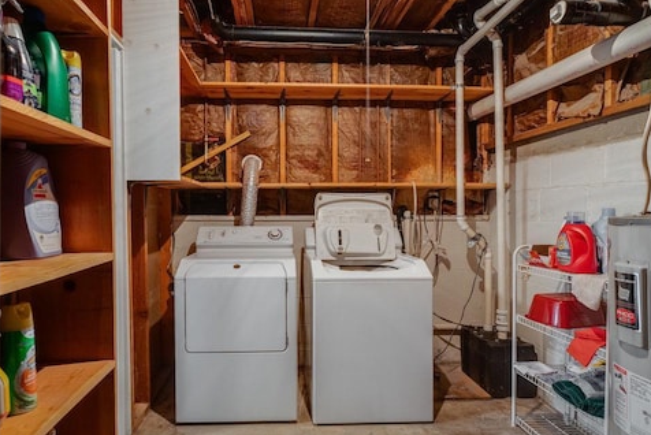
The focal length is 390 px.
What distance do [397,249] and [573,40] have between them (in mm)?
1597

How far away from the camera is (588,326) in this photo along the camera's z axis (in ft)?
6.26

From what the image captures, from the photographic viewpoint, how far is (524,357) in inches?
98.9

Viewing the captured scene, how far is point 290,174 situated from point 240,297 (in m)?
1.18

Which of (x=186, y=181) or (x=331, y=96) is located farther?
(x=331, y=96)

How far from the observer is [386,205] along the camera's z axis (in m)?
2.79

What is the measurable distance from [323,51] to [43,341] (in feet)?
8.70

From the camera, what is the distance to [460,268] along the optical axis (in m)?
3.14

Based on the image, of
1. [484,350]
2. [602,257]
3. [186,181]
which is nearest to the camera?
[602,257]

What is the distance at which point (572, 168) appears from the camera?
91.4 inches

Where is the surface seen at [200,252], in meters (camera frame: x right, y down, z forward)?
(-0.81, 0.22, 2.45)

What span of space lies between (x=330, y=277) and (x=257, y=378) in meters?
0.70

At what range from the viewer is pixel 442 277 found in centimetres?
313

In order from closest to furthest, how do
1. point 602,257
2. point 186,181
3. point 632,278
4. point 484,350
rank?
point 632,278 → point 602,257 → point 186,181 → point 484,350

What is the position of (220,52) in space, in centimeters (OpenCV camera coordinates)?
(-80, -126, 282)

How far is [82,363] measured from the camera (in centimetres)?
106

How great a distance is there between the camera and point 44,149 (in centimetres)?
102

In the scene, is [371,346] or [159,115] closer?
[159,115]

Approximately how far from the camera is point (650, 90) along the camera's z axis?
6.09 feet

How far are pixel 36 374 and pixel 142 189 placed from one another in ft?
4.86

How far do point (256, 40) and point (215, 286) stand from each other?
1773 mm

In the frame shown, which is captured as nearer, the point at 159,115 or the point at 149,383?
the point at 159,115

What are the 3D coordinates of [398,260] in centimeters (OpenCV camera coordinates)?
(47, 27, 257)
